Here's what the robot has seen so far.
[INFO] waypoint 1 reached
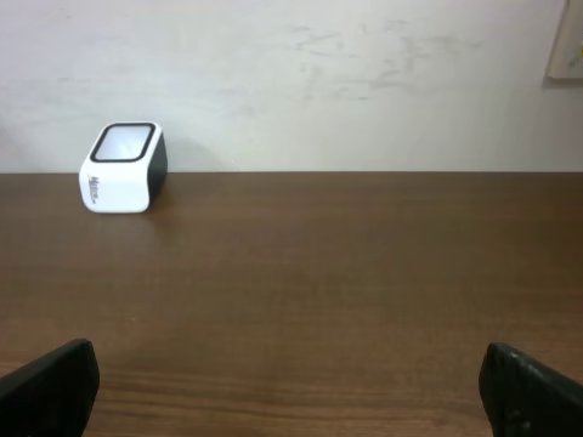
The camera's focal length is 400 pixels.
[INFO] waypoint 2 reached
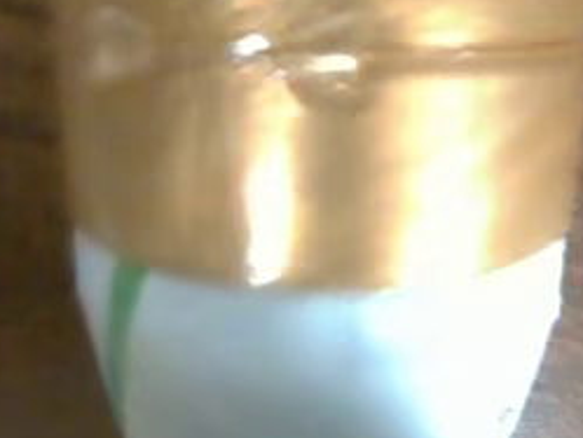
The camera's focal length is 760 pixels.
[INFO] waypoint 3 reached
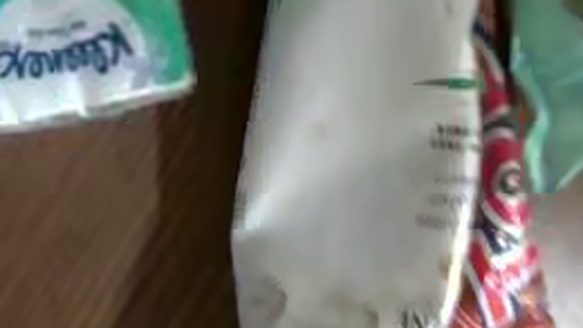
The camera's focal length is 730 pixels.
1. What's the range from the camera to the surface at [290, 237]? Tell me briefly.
Roughly 7.1 inches from the viewpoint.
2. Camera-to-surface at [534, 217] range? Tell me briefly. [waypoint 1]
I'd estimate 19.9 inches.
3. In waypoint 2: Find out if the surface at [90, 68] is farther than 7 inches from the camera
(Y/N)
N
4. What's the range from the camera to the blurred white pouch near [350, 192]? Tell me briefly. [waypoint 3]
Its depth is about 7.1 inches.
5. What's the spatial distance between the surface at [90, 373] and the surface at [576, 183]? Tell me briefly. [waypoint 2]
Approximately 3.3 inches.
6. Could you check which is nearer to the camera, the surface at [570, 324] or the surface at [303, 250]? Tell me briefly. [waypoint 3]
The surface at [303, 250] is closest.
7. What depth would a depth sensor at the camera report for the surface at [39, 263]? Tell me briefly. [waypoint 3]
Roughly 7.8 inches from the viewpoint.
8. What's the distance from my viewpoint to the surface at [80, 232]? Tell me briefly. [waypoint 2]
It's about 3.8 inches away.
